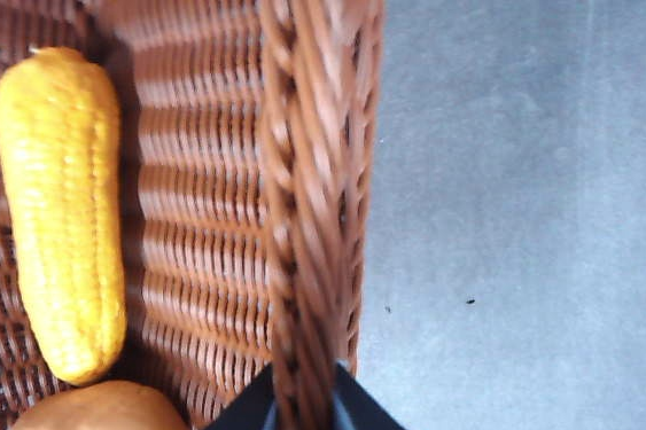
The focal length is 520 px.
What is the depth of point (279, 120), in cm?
10.4
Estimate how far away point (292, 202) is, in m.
0.106
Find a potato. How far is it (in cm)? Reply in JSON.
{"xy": [95, 428], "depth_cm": 19.2}
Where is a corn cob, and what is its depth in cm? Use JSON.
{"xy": [63, 206], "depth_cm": 19.4}
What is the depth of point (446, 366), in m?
0.335
